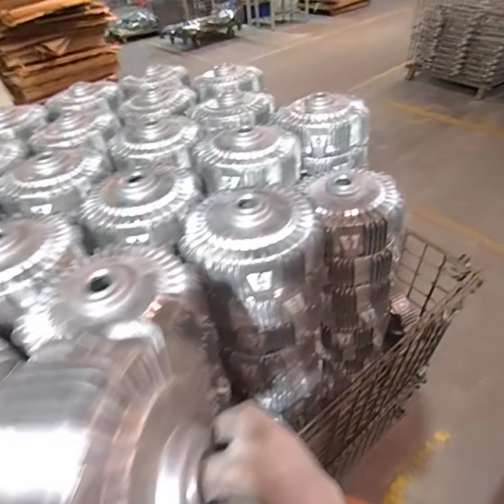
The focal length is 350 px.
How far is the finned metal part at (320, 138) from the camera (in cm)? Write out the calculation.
Edge pixels: (273, 119), (369, 119)
Physical size ≈ 19.7 cm
Size in pixels = 369 − 273 = 96 px
Distance from the camera = focal length × physical size / size in pixels = 350 × 19.7 / 96 = 71.8 cm
